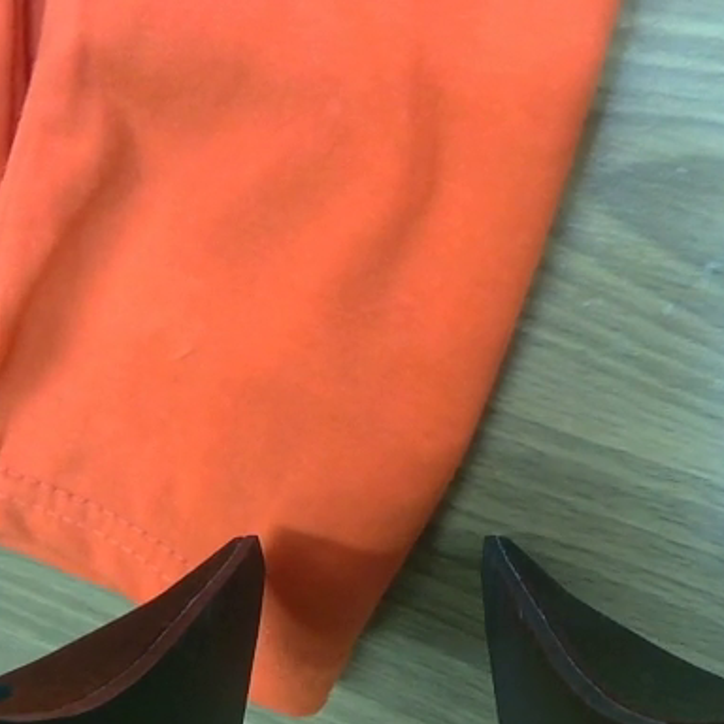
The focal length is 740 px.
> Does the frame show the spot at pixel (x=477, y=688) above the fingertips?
No
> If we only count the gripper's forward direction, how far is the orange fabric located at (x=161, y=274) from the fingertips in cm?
4.2 cm
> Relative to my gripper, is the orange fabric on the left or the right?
Left
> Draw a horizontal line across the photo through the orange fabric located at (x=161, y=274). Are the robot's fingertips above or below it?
Below
